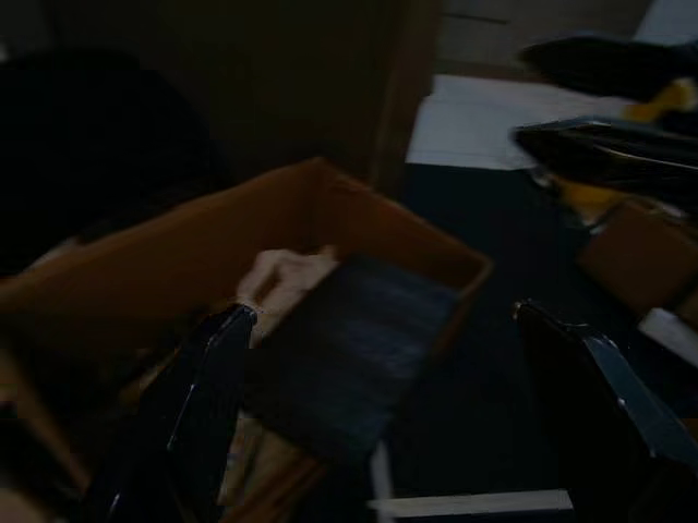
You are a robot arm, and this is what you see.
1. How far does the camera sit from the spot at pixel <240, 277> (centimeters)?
69.6
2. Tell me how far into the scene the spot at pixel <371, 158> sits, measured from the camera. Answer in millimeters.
809
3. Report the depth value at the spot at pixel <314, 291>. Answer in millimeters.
507
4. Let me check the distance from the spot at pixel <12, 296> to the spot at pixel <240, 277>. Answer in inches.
12.0
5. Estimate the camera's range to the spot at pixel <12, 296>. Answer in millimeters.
437
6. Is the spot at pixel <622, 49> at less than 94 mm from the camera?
Nope
